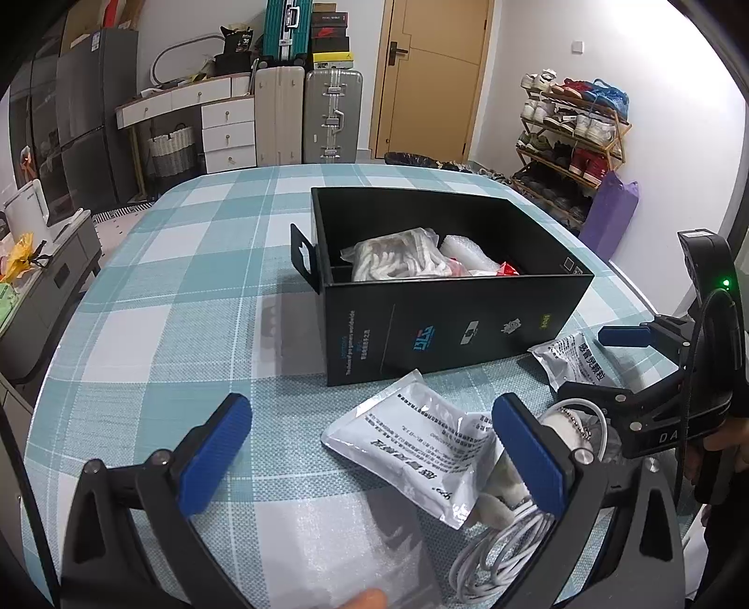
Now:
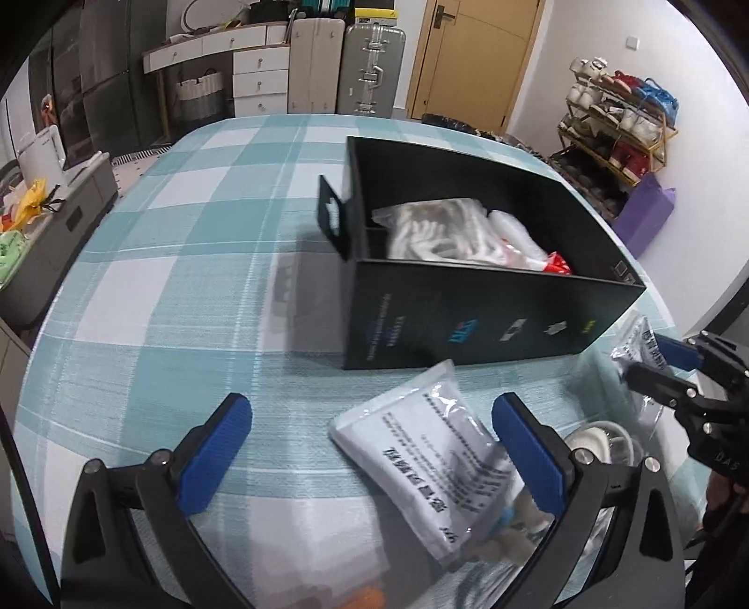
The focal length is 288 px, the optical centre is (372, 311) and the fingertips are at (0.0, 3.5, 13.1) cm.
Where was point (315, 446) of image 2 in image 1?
[310, 452]
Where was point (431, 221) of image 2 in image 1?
[389, 252]
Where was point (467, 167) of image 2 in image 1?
[423, 202]
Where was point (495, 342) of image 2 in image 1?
[456, 346]
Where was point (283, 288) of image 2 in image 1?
[270, 325]
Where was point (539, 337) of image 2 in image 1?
[499, 337]
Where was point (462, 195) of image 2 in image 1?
[416, 226]
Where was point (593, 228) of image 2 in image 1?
[540, 235]
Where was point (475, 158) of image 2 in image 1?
[430, 192]
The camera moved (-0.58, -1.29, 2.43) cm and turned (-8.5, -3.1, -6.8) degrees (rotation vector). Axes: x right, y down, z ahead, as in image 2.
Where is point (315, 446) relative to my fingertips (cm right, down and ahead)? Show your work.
In image 1: (310, 452)
Lens distortion: significant, but it mostly cancels in the depth
Without the rotation = (310, 452) rotated by (8.5, 3.1, 6.8) degrees = (316, 394)
Shift in y = 394 − 446 = -52 px
Pixels from centre = 394 − 311 = 83 px
Depth = (focal length × move down − pixels from centre × move ahead) ÷ shift = (288 × (-1.29) − 83 × 2.43) ÷ (-52) = (-371.52 − 201.69) ÷ (-52) = -573.21 ÷ (-52) = 11.0 cm
Right of the camera ≈ -2.4 cm
Down from the camera ≈ 5.7 cm
Offset = (right, down, depth) − fingertips = (-2.4, 5.7, 11.0) − (0.0, 3.5, 13.1) = (-2.4, 2.2, -2.1) cm
Would the fingertips close on that exact spot? maybe
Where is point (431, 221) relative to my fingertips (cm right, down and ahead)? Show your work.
In image 1: (389, 252)
Lens distortion: too large to triangulate
Depth ≈ 14.4 cm
Right of the camera ≈ 3.1 cm
Down from the camera ≈ -4.7 cm
Offset = (right, down, depth) − fingertips = (3.1, -4.7, 14.4) − (0.0, 3.5, 13.1) = (3.1, -8.2, 1.3) cm
Would the fingertips close on that exact spot? no
